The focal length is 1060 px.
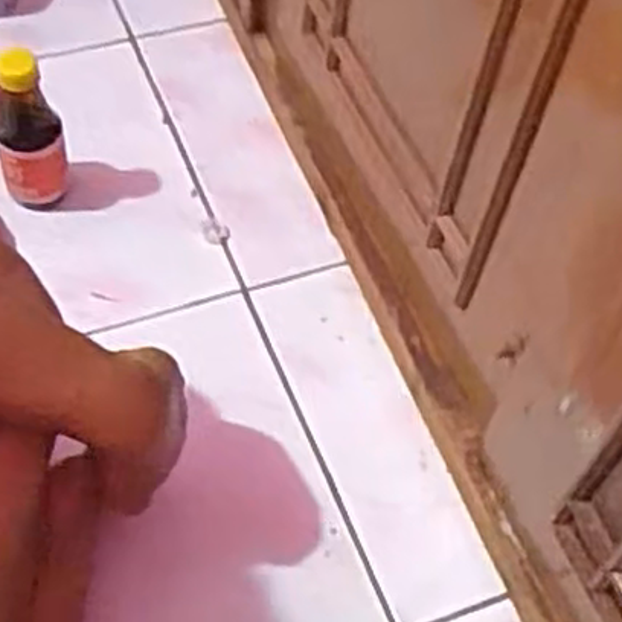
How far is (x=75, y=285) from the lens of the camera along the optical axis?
87.3 cm

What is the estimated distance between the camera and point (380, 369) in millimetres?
850

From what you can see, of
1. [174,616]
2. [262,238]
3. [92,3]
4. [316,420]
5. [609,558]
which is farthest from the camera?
[92,3]

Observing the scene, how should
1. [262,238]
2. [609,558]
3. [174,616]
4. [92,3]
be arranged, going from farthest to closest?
[92,3] → [262,238] → [174,616] → [609,558]

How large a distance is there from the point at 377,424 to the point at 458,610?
6.26 inches

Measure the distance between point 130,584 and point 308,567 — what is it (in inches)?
4.99

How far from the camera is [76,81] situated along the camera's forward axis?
1026 millimetres

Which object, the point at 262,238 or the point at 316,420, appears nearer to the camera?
the point at 316,420

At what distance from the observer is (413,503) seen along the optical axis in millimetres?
787

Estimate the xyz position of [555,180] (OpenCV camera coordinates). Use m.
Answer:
(0.246, -0.130, 1.073)

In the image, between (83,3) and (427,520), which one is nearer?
(427,520)

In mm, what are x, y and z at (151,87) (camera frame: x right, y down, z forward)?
(-155, -217, 1041)

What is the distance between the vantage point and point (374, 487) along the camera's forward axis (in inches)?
31.60

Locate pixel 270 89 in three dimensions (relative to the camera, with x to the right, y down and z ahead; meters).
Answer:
(-0.038, -0.207, 1.001)

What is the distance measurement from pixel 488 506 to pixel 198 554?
8.36 inches

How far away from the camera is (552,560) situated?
0.738m

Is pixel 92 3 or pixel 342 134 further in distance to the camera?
pixel 92 3

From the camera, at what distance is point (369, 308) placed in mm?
874

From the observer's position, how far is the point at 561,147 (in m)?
1.050

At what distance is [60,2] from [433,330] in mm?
589

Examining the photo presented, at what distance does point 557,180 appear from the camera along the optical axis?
107.3cm

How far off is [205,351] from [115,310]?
3.29 inches

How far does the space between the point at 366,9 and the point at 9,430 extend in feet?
2.981
